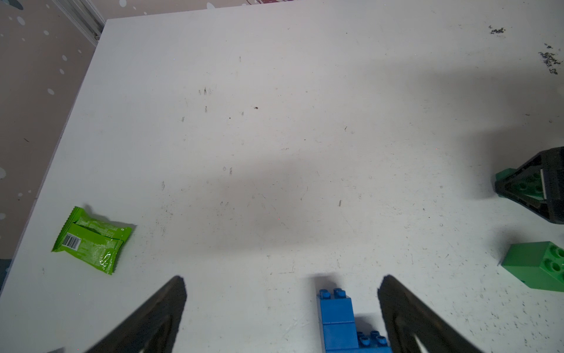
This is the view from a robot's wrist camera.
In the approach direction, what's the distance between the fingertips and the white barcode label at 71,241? Approximately 4.8 in.
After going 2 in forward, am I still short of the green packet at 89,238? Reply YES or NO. YES.
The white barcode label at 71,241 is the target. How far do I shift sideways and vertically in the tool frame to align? It's 10.2 in to the left and 3.7 in down in the gripper's frame.
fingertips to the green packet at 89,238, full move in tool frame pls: Measured from the fingertips in the gripper's own frame, the green packet at 89,238 lies 9.4 in to the left, 3.6 in down and 4.8 in forward.
